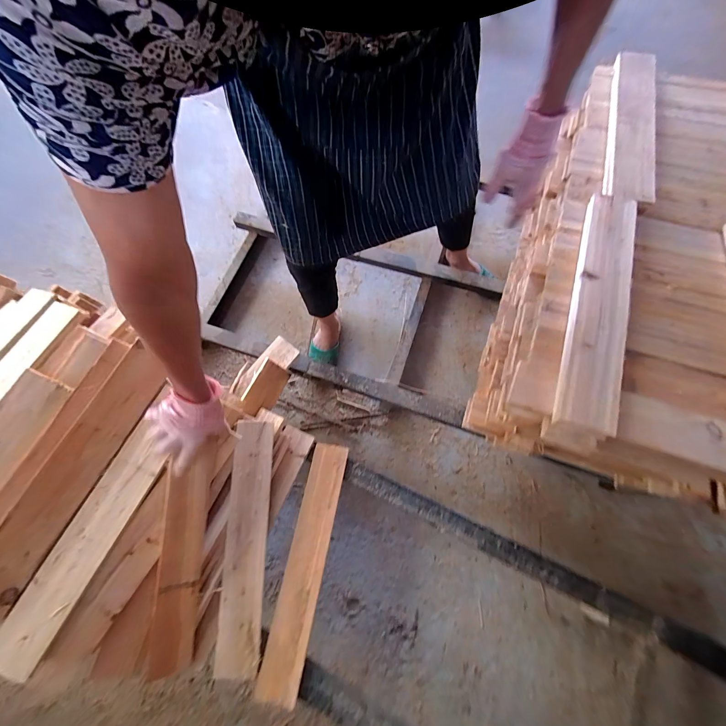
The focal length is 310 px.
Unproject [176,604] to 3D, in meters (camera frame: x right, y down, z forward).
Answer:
(-0.354, 0.457, 0.587)

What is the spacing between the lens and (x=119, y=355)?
59.2 cm

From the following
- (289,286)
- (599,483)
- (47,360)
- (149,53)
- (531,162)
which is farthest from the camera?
(289,286)

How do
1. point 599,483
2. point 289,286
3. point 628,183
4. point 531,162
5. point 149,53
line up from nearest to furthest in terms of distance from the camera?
point 149,53 < point 531,162 < point 628,183 < point 599,483 < point 289,286

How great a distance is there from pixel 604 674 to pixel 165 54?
4.109ft

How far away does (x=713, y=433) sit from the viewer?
19.28 inches

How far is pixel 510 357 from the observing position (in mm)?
655

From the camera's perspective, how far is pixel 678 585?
816 millimetres

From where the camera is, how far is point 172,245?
0.30 metres

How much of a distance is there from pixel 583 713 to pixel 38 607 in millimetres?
1125

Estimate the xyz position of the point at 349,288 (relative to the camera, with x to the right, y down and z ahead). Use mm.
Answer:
(-50, -273, 1138)

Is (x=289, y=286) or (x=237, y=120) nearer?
(x=237, y=120)

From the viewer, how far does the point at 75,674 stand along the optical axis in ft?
1.80

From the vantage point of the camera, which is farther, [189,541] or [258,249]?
[258,249]

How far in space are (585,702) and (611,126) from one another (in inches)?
51.93

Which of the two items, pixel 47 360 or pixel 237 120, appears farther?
pixel 47 360

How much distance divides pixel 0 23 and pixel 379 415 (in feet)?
2.99

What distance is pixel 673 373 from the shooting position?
1.793 ft

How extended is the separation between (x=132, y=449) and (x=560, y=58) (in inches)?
34.75

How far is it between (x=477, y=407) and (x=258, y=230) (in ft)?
3.19

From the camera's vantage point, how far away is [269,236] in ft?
3.87

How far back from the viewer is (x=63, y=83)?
0.17 m

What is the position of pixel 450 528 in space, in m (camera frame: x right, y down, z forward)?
(0.196, 0.371, 0.694)
